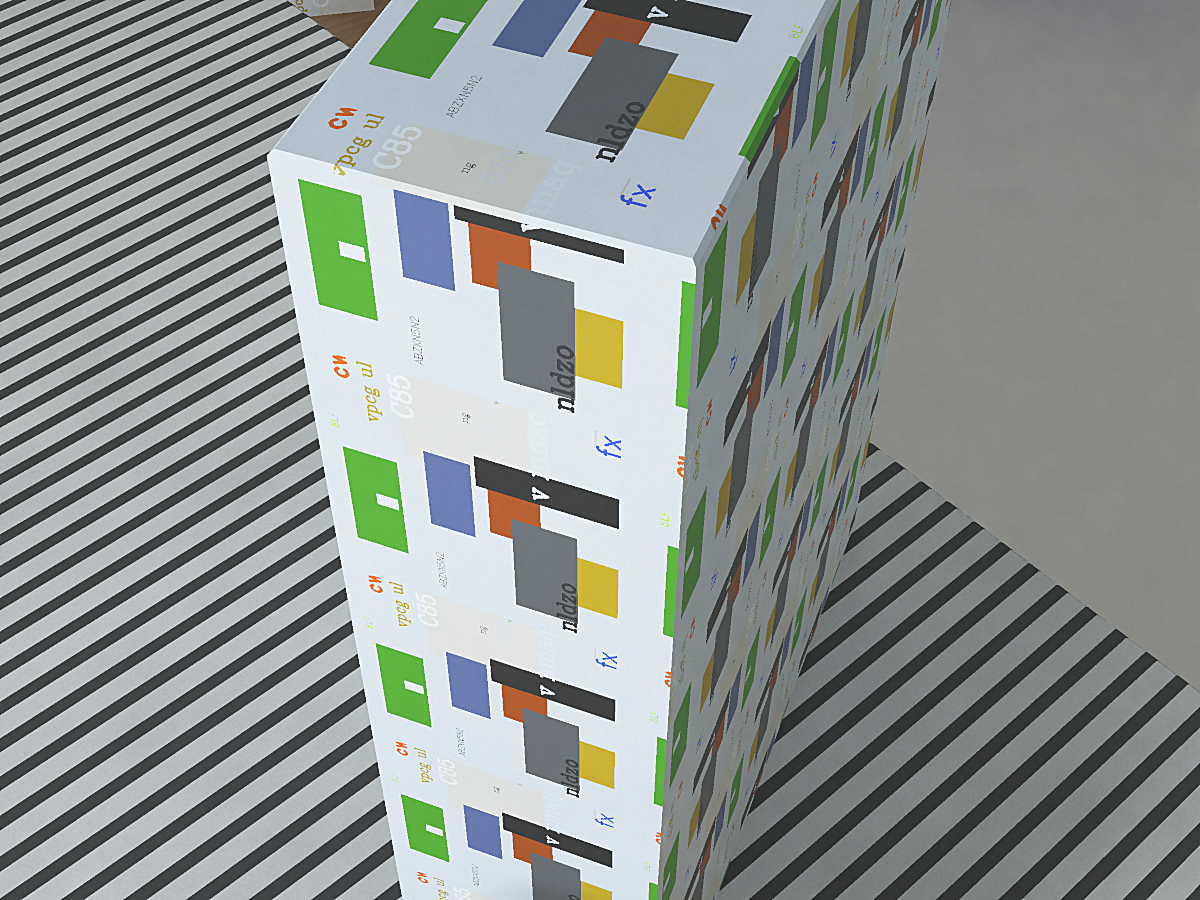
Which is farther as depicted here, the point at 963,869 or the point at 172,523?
the point at 172,523

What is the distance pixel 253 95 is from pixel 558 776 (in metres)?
0.434

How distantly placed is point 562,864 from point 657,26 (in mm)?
177

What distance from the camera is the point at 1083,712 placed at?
1.622 feet

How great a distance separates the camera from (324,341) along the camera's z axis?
0.823 feet

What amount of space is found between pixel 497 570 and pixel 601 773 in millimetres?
56

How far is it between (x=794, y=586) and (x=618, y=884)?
0.346 feet

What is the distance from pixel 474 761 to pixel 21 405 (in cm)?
30.6

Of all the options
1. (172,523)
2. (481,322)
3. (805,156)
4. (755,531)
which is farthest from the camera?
(172,523)

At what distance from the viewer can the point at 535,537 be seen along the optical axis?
0.876 feet

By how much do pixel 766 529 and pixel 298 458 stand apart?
25.1 centimetres

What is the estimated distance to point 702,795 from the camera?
36.5cm

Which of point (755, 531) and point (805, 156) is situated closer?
point (805, 156)

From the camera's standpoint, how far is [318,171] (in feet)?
0.738

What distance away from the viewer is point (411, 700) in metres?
0.320

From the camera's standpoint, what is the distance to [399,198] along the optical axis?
22.3cm

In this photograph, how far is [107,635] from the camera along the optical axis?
0.511 m

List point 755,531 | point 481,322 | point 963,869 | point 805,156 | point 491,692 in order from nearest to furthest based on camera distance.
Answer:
point 481,322 → point 805,156 → point 491,692 → point 755,531 → point 963,869

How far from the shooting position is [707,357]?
0.772ft

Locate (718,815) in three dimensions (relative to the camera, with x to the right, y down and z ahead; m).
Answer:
(0.028, 0.086, 0.405)

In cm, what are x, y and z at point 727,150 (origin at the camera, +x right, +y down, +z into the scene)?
(1.7, -4.0, 22.6)

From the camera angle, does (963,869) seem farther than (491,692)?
Yes

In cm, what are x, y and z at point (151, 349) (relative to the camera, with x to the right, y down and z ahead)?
(-15.4, -3.5, 58.9)
